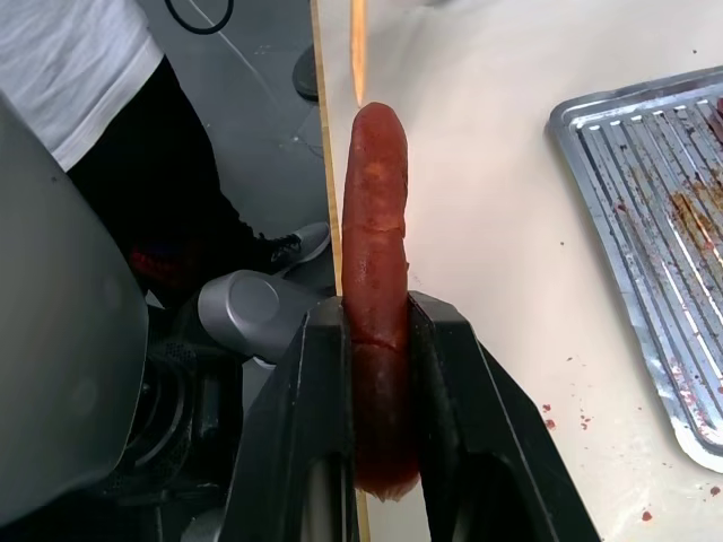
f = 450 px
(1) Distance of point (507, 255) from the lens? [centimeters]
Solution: 27.1
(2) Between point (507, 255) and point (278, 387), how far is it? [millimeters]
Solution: 230
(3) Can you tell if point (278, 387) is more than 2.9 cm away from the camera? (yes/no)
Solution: yes
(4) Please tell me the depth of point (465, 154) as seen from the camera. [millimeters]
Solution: 319
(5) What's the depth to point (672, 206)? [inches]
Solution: 9.8
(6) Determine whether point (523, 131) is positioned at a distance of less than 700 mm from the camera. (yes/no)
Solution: yes
